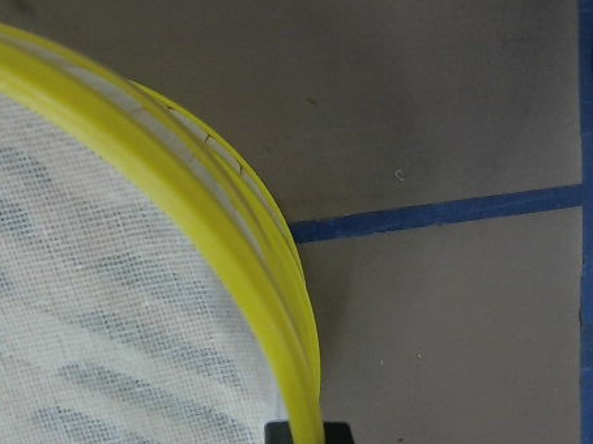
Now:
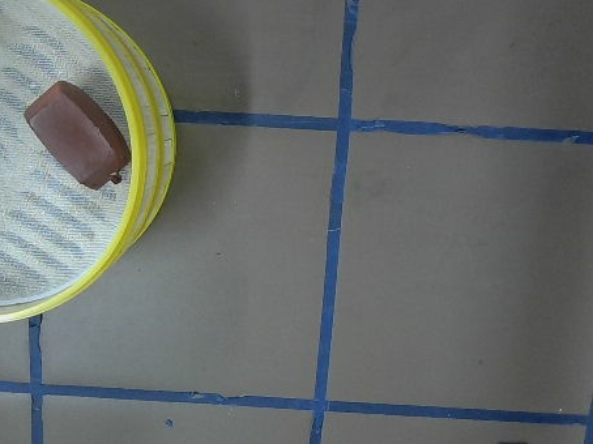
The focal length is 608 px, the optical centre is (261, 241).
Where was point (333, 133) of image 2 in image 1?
[576, 211]
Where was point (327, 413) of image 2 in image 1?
out of view
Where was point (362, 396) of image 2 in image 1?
out of view
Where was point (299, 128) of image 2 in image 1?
[516, 214]
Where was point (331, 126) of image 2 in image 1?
[570, 199]
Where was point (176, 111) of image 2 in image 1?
[296, 226]
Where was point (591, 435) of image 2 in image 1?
out of view
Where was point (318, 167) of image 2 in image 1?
[554, 273]
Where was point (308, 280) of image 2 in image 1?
out of view
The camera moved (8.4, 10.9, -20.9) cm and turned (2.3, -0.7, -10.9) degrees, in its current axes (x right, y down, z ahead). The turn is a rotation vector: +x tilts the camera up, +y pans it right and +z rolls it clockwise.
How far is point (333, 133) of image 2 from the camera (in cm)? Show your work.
Match in image 1: (576, 211)
Lens distortion: small
With the camera's turn undone = (576, 211) rotated by (-2.3, 0.7, 10.9) degrees = (583, 296)
Shift in x = 583 - 333 = 250 px
Pixels from centre = 583 - 261 = 322 px
Depth = (focal length * move right - pixels from centre * move ahead) / shift = (608 * 8.4 - 322 * (-20.9)) / 250 = (5107.2 - (-6729.8)) / 250 = 11837 / 250 = 47.3 cm
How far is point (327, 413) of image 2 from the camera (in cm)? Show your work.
Match in image 1: out of view, so can't triangulate
Depth by eye: about 52.2 cm
